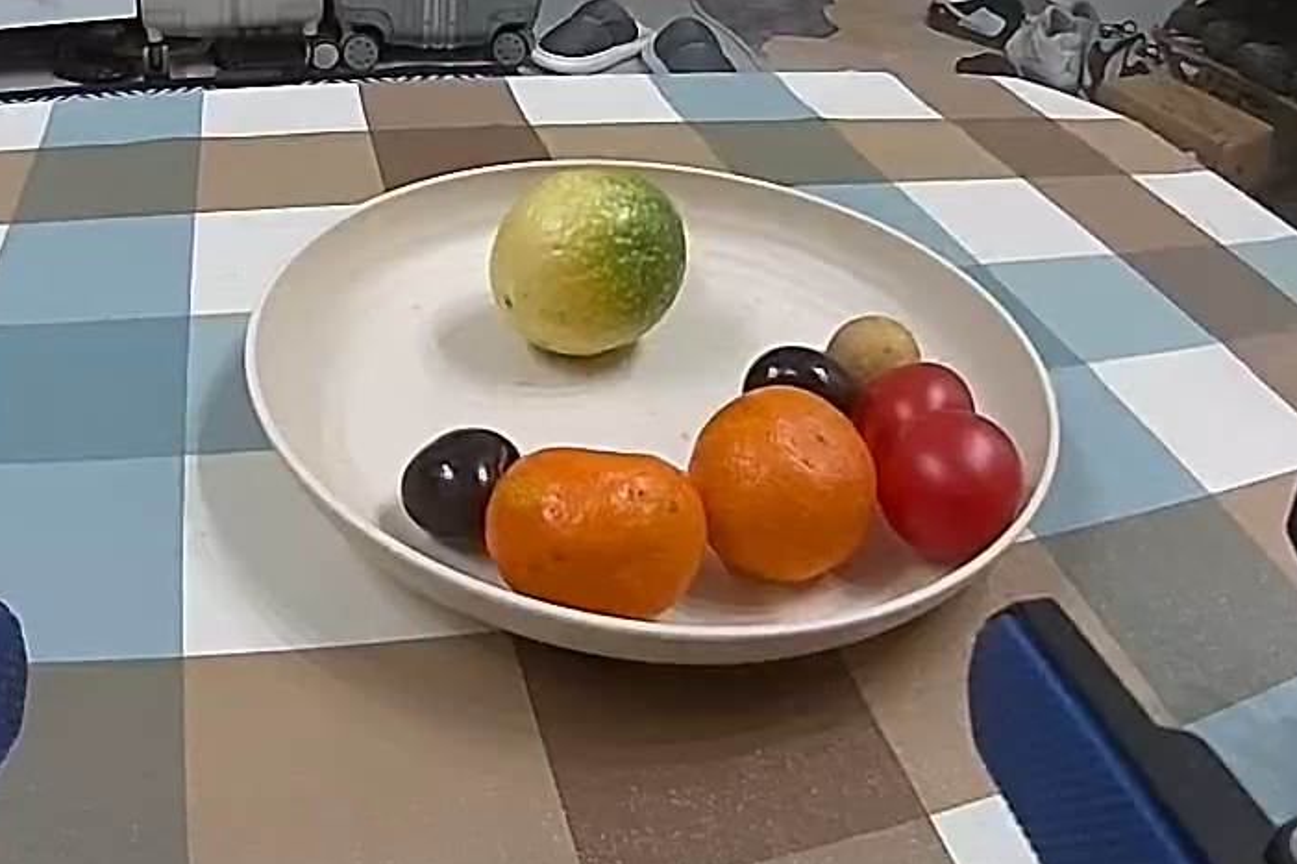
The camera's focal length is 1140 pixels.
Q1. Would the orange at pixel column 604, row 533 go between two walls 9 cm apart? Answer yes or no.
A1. yes

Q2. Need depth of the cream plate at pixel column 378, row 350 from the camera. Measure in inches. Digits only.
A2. 11.8

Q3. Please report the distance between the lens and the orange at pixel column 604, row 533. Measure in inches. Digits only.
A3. 7.8

